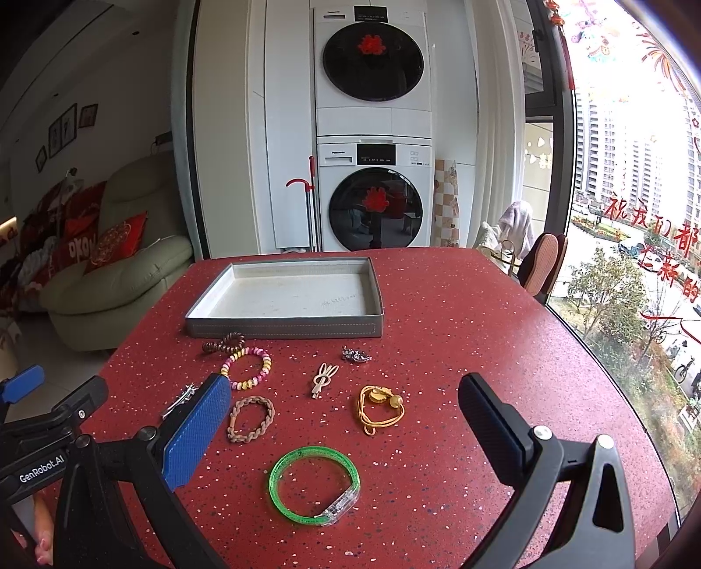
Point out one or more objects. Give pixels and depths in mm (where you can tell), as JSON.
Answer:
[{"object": "gold tie", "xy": [378, 408]}, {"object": "green bangle", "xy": [314, 485]}, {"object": "empty grey tray", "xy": [285, 328], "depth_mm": 359}, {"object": "chair", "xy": [541, 267], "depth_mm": 736}, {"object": "pink-yellow bead bracelet", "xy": [246, 367]}, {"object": "rabbit clip", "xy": [323, 378], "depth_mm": 299}]

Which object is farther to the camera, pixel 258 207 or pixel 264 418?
pixel 258 207

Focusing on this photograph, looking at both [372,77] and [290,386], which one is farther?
[372,77]

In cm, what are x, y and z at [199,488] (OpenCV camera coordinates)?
(-13.0, 17.2, 17.4)

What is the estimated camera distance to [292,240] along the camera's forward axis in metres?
1.486

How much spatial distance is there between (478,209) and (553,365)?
1153mm

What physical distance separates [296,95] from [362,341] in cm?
132.4

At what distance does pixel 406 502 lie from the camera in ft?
0.561

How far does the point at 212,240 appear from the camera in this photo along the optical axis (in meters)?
1.143

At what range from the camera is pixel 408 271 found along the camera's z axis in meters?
0.554

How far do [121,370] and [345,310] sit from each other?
14.76 inches

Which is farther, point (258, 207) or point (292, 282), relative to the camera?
point (258, 207)

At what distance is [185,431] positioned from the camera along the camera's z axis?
2.61 inches

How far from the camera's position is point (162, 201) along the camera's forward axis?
1.262 m

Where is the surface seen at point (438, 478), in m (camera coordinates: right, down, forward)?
(0.084, 0.157, 0.187)

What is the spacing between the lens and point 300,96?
107.0cm

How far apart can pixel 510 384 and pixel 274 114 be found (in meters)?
1.460

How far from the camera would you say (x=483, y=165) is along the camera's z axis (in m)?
1.080
